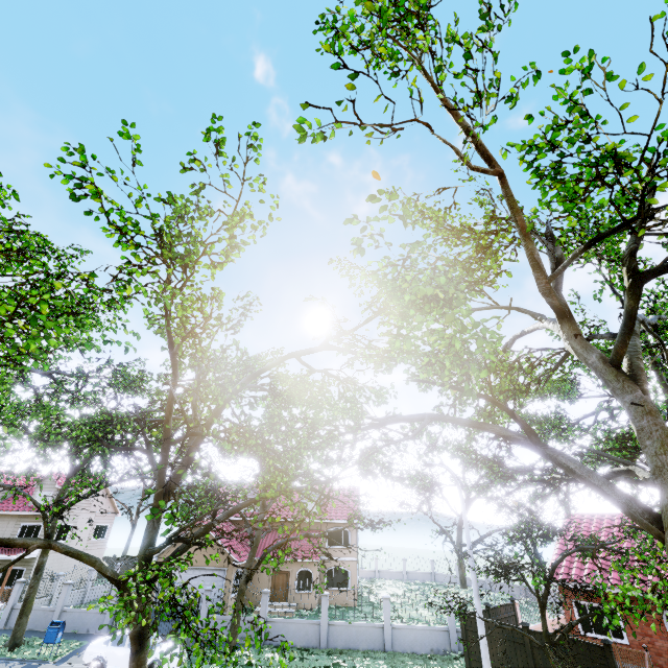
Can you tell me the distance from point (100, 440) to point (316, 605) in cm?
2587

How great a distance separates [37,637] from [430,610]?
88.7 ft

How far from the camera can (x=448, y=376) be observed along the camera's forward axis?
562 cm

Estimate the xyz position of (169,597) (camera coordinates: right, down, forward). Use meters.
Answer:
(-3.55, 5.70, 7.22)

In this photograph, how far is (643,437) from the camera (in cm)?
480

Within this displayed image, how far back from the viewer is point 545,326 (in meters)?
8.55

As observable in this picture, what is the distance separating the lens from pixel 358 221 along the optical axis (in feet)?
13.9

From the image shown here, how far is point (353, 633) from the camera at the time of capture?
1938cm

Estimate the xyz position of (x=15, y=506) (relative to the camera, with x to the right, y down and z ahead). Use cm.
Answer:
(-2701, 1463, 2830)

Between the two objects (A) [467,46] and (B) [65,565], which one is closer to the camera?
(A) [467,46]

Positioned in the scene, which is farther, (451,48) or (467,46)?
(451,48)

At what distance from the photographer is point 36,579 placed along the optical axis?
19.3 metres

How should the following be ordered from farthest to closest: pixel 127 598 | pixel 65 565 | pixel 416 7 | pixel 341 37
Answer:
pixel 65 565 > pixel 341 37 > pixel 416 7 > pixel 127 598

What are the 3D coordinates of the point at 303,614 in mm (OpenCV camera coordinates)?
(-2341, 21304, 25391)

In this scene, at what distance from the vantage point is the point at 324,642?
1919 cm

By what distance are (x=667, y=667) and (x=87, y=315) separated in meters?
28.9

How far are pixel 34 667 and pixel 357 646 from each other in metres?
16.0

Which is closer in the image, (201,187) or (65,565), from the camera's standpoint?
(201,187)

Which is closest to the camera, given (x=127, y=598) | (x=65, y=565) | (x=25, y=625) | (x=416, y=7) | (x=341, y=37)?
(x=127, y=598)

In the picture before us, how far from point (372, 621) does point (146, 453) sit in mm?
22402

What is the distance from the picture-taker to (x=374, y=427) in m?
9.09

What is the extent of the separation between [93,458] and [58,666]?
13.9 meters

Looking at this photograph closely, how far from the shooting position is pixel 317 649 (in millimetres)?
18844
